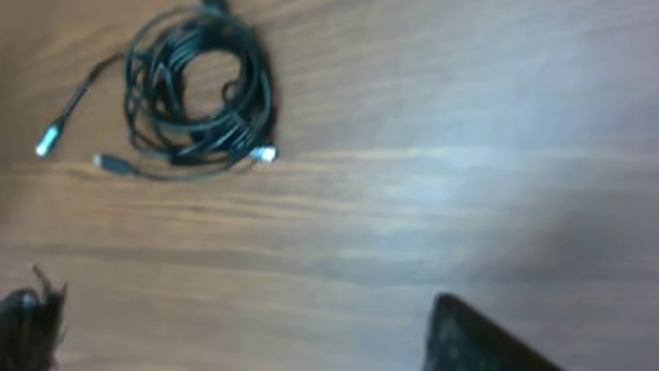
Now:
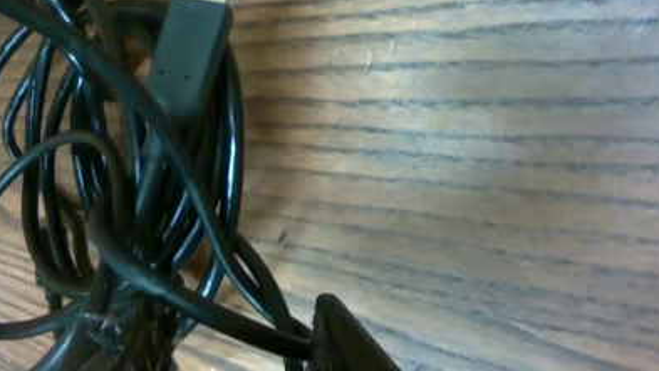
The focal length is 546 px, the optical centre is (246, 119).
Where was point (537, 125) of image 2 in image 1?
[285, 83]
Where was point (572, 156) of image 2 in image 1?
[297, 91]
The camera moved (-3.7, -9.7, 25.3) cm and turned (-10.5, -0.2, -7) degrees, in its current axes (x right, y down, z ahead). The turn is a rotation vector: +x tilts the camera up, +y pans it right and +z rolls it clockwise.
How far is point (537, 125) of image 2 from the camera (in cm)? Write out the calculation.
Match in image 1: (285, 83)
Lens distortion: small
Without the rotation = (285, 83) rotated by (10.5, 0.2, 7) degrees = (299, -14)
Shift in x = 299 - 537 = -238 px
Pixels from centre = 299 - 246 = 53 px
Depth = (focal length * move right - pixels from centre * move ahead) / shift = (546 * (-3.7) - 53 * 25.3) / (-238) = (-2020.2 - 1340.9) / (-238) = -3361.1 / (-238) = 14.1 cm
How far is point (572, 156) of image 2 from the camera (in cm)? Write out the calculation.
Match in image 1: (297, 91)
Lens distortion: small
Without the rotation = (297, 91) rotated by (10.5, 0.2, 7) degrees = (310, -4)
Shift in x = 310 - 572 = -262 px
Pixels from centre = 310 - 246 = 64 px
Depth = (focal length * move right - pixels from centre * move ahead) / shift = (546 * (-3.7) - 64 * 25.3) / (-262) = (-2020.2 - 1619.2) / (-262) = -3639.4 / (-262) = 13.9 cm
